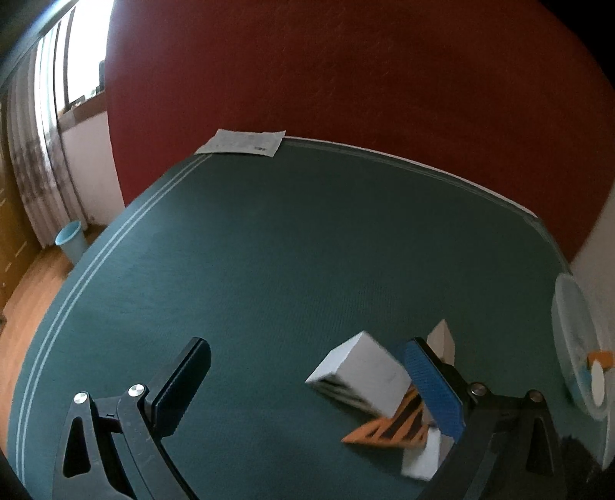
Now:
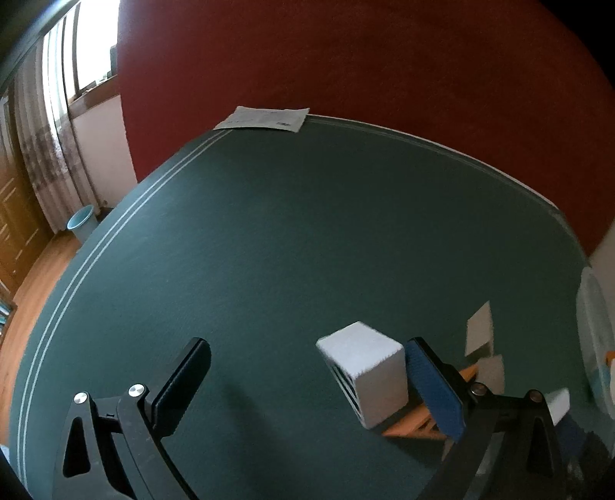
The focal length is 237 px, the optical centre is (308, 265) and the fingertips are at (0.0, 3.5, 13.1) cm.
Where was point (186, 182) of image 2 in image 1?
[172, 204]
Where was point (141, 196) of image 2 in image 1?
[132, 216]
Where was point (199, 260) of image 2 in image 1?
[190, 277]
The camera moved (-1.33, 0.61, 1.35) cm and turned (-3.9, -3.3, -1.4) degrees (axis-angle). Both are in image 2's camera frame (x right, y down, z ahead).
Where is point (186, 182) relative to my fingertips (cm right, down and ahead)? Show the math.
Match in image 1: (172, 204)
Lens distortion: too large to triangulate
Estimated depth ≈ 21.9 cm
Right of the camera ≈ -13.2 cm
Down from the camera ≈ -9.0 cm
From the fingertips = (right, down, depth) − fingertips = (-13.2, -9.0, 21.9) − (0.0, 3.5, 13.1) = (-13.2, -12.5, 8.8) cm
Between the fingers? no
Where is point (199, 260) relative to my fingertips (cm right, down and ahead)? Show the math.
Match in image 1: (190, 277)
Lens distortion: small
Without the rotation = (190, 277) rotated by (3.9, 3.3, 1.4) degrees = (207, 258)
Parallax in x = 207 − 199 = 8 px, too small to triangulate
Estimated depth ≈ 15.5 cm
Right of the camera ≈ -7.7 cm
Down from the camera ≈ -0.4 cm
From the fingertips = (right, down, depth) − fingertips = (-7.7, -0.4, 15.5) − (0.0, 3.5, 13.1) = (-7.7, -3.9, 2.4) cm
Between the fingers? no
